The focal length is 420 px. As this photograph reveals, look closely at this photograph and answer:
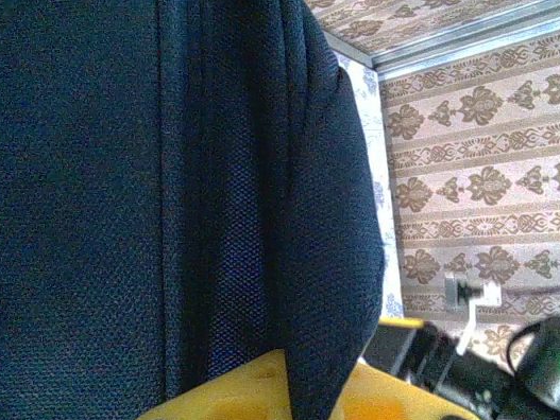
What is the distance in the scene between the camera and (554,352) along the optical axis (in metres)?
0.325

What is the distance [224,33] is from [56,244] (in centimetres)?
6.5

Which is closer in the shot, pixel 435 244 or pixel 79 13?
pixel 79 13

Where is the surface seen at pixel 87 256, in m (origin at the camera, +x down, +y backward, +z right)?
(0.011, -0.095, -0.043)

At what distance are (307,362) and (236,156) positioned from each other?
0.051 metres

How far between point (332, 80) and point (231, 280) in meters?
0.052

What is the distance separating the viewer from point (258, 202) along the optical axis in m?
0.097

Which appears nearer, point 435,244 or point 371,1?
point 371,1

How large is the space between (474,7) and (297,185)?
690 millimetres

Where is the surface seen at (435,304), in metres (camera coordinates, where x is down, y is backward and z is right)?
(0.183, -0.778, 0.298)

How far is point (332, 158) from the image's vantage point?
0.274 feet

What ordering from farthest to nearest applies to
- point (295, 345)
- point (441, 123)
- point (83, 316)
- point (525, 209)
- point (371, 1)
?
point (441, 123) > point (525, 209) > point (371, 1) > point (83, 316) > point (295, 345)

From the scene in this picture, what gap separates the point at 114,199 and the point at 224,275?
31 millimetres

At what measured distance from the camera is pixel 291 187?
8.7 cm

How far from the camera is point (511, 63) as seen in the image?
2.229 feet

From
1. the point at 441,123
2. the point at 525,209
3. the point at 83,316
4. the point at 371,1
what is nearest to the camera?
the point at 83,316

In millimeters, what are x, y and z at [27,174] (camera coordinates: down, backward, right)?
(-8, -96, -58)

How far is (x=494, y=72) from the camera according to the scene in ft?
2.284

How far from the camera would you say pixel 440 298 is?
77.1 centimetres

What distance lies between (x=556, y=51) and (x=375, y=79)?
0.287 metres

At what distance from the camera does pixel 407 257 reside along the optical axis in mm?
806

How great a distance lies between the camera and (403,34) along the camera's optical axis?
2.299 feet

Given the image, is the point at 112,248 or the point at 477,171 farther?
the point at 477,171
